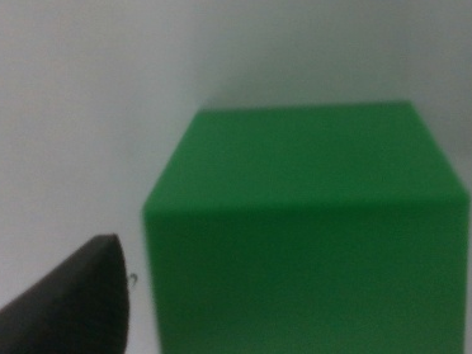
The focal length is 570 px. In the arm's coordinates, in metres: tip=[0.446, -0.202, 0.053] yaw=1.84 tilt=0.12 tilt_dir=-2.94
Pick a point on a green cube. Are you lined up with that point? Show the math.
Green cube: at (306, 208)
Going straight down, the gripper lands at: (312, 266)
Offset right in the picture ~ -0.001 m
Offset up in the picture ~ 0.021 m
Picture right, in the arm's axes = (cos(yaw), sin(yaw)) = (cos(1.84), sin(1.84)) = (-0.266, 0.964)
Picture up, in the arm's axes = (-sin(yaw), cos(yaw)) = (-0.964, -0.266)
Move = offset right * picture right + offset up * picture up = -0.001 * (-0.266, 0.964) + 0.021 * (-0.964, -0.266) = (-0.020, -0.007) m
New position = tip + move = (0.446, -0.202) + (-0.020, -0.007) = (0.426, -0.209) m
Length of the move = sqrt((-0.020)**2 + (-0.007)**2) = 0.021 m
Lined up (within 0.02 m)? 0.021 >= 0.02, so no
